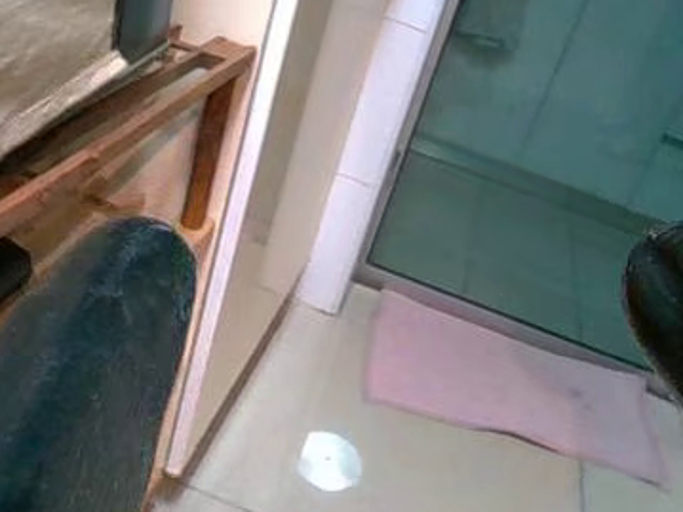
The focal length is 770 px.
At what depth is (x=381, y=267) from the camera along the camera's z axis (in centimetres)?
146.4

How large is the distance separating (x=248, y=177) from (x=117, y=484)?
679 millimetres

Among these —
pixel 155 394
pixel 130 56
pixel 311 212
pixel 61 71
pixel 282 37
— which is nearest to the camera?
pixel 155 394

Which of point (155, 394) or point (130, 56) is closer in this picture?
point (155, 394)

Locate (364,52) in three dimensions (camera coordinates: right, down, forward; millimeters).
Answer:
(32, -287, 1059)

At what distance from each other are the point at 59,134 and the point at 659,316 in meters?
0.42

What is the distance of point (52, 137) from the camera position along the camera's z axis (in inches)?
17.48

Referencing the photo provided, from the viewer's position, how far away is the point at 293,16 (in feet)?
2.17

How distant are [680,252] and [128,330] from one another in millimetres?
64

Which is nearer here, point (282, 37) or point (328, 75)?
point (282, 37)

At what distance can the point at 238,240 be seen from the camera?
0.78 metres

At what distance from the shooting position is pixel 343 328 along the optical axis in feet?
4.38

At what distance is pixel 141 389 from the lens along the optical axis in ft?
0.26

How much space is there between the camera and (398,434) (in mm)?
1171

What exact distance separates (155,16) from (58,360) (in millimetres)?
484

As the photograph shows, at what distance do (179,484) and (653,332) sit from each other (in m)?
0.98

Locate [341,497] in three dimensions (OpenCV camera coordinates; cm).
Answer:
(0.1, 32.1, 105.7)

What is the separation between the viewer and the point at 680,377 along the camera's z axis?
93mm

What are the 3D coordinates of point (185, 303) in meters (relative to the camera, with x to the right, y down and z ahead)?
(-0.020, 0.006, 0.100)

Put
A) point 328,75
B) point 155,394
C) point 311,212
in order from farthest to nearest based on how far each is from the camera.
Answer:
point 311,212
point 328,75
point 155,394

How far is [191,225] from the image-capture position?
74.8cm

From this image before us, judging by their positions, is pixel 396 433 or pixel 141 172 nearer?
pixel 141 172

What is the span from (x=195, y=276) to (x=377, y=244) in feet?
4.50
